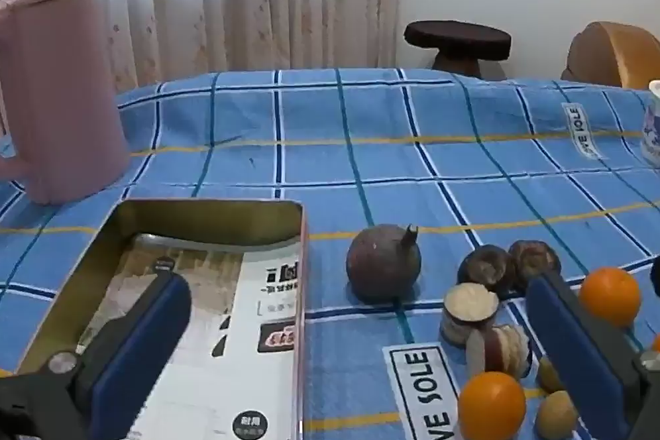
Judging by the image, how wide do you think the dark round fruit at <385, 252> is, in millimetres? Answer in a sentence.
The width across the dark round fruit at <385, 252> works out to 48 millimetres.
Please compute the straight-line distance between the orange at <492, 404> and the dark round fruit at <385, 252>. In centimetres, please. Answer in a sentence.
The Euclidean distance from the orange at <492, 404> to the dark round fruit at <385, 252> measures 11.5 centimetres.
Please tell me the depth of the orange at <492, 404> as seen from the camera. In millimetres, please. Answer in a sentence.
The depth of the orange at <492, 404> is 157 millimetres.
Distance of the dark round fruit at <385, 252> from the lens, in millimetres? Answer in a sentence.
Relative to the camera, the dark round fruit at <385, 252> sits at a depth of 245 millimetres.
